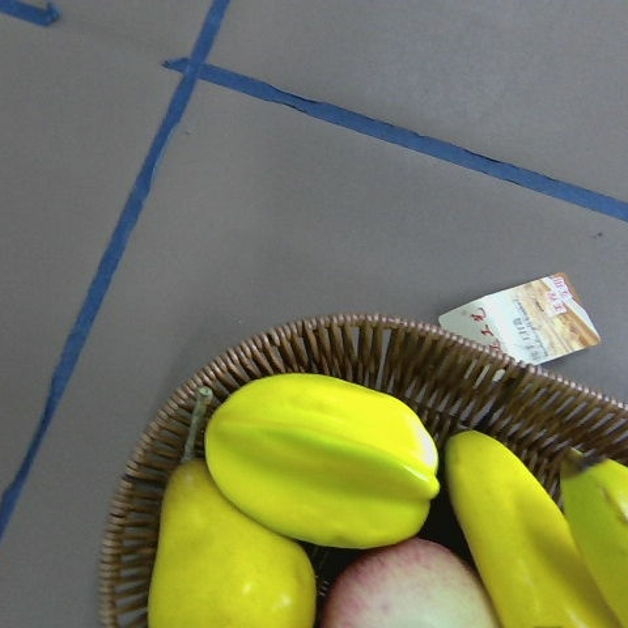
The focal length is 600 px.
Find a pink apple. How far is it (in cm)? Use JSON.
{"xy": [411, 582], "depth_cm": 23.7}
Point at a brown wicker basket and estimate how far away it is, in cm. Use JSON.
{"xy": [458, 385], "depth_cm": 29.0}
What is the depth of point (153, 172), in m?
0.341
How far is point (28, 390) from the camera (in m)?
0.329
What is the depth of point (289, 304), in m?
0.329
